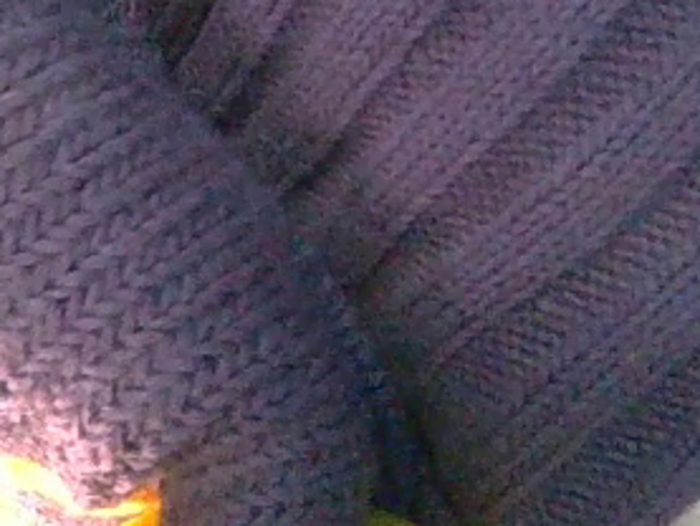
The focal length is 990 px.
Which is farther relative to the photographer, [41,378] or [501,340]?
[501,340]

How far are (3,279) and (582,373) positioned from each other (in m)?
0.052

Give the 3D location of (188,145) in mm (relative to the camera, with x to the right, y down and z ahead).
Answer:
(-13, -10, 79)

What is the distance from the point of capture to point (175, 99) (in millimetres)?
84

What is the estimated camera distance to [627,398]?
9.2 centimetres

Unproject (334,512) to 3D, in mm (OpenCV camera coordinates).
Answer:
(-1, 19, 76)

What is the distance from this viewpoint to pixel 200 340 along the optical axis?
7.4 centimetres

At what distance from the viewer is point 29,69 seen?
0.073 meters

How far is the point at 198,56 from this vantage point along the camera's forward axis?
99 millimetres

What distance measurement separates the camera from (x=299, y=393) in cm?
7.7

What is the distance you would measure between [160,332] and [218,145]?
0.018 m

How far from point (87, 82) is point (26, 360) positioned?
22mm

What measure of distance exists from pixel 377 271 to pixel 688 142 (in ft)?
0.100

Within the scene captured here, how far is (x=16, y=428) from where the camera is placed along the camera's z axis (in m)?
0.074

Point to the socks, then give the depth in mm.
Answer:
(592, 8), 88 mm

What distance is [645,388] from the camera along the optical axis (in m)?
0.092

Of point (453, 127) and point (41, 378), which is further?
point (453, 127)
